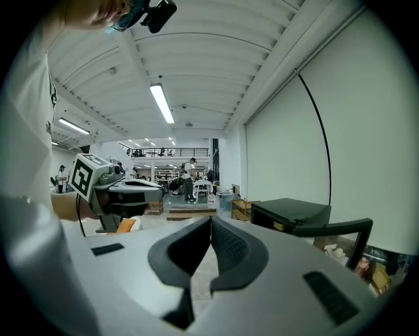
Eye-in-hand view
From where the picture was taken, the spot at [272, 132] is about 153.1 centimeters away.
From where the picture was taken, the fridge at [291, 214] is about 38.6 centimeters away.
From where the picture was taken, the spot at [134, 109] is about 200.7 centimeters away.
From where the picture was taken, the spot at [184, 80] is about 145.9 centimeters away.
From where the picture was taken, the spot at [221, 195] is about 231.6 centimeters away.
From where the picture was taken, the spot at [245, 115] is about 211.2 centimeters away.
